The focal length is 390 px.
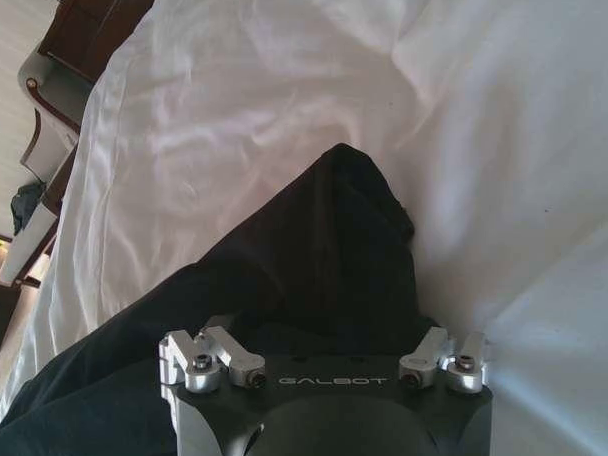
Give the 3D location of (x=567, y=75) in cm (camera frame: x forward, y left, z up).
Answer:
(16.4, -11.0, 6.4)

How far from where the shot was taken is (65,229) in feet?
2.507

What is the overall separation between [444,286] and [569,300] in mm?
51

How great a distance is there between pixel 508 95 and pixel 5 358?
4.578m

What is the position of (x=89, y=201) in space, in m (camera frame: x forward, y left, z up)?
(0.732, 0.405, 0.050)

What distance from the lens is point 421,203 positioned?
20.4cm

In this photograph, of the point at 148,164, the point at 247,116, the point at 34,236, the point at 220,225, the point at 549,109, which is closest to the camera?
the point at 549,109

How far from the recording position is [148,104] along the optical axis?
26.97 inches

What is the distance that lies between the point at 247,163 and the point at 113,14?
277.7 cm

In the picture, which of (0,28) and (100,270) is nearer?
(100,270)

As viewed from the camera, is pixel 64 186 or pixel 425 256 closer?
pixel 425 256

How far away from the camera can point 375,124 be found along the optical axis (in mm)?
262

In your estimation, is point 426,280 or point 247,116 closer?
point 426,280

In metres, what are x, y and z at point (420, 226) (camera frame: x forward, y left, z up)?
(0.199, -0.059, 0.001)

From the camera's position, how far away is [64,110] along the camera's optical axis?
8.573 ft

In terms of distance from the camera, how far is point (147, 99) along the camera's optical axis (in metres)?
0.704

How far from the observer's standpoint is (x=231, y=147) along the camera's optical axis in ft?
1.327

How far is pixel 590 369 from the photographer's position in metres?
0.126

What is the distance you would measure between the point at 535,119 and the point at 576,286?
7.5cm

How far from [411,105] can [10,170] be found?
4217 millimetres

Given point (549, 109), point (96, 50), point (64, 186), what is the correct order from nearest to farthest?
point (549, 109) → point (64, 186) → point (96, 50)

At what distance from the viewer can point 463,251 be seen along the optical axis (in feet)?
0.575

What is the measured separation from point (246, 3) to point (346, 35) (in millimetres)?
254
